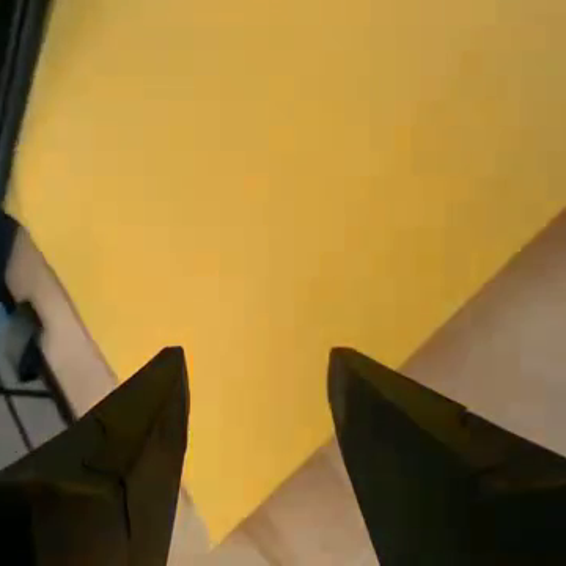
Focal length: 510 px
| move to the yellow sheet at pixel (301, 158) in tool frame (cm; count right and up and forward as positive) | 1, 4, 7 |
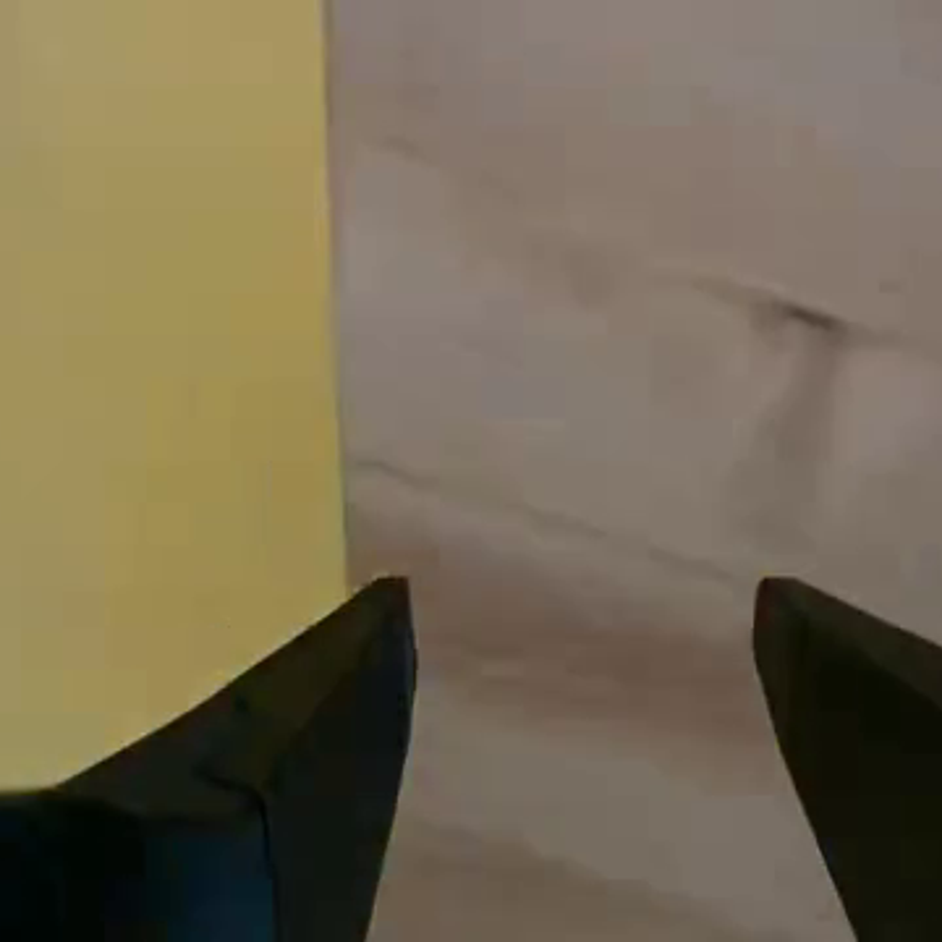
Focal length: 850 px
| move to the yellow sheet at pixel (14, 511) in tool frame (cm; count right and up and forward as positive) | -9, 0, 3 |
